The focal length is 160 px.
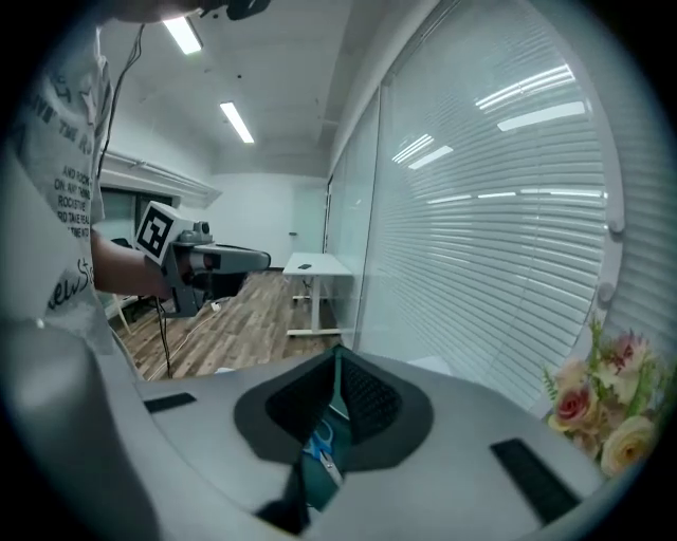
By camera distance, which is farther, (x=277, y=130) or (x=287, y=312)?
(x=277, y=130)

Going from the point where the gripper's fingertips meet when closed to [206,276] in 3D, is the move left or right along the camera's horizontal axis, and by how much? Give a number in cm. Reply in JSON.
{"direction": "left", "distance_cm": 20.3}

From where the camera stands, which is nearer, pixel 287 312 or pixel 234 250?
pixel 234 250

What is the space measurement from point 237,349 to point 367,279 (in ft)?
4.65

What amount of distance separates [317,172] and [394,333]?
437.2cm

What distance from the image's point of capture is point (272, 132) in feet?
9.93

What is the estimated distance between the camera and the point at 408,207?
0.68 meters

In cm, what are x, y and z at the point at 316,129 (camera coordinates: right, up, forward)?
(-54.6, 333.5, 300.2)

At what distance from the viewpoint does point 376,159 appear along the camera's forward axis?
1.00 m

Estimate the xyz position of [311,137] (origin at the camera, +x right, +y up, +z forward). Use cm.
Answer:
(-74.8, 349.8, 343.6)

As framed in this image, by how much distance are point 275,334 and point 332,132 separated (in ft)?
14.89

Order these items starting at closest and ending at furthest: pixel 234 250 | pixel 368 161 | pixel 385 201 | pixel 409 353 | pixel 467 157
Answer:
pixel 234 250, pixel 467 157, pixel 409 353, pixel 385 201, pixel 368 161

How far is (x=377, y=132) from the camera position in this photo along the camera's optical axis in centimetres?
96.5

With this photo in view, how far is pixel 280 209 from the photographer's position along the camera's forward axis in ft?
12.56

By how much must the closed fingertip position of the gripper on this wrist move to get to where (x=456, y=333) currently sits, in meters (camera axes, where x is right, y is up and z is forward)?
(0.367, -0.142, 0.301)

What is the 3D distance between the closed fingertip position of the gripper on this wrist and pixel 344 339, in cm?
173.5

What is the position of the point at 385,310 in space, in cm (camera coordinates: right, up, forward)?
(25.9, -22.6, 87.0)

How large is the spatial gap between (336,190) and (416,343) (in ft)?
8.53

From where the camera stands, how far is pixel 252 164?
11.239 ft

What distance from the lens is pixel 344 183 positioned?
6.674 ft

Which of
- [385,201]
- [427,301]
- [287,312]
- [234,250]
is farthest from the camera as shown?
[287,312]

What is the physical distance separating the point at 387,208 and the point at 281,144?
4.43 m

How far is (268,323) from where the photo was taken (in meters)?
1.85

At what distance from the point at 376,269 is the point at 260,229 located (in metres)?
3.74

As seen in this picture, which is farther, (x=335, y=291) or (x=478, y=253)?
(x=335, y=291)

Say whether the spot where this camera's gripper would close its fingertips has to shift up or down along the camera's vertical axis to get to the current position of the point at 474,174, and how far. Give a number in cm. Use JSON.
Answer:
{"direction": "up", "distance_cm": 33.4}

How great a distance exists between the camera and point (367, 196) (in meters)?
1.16
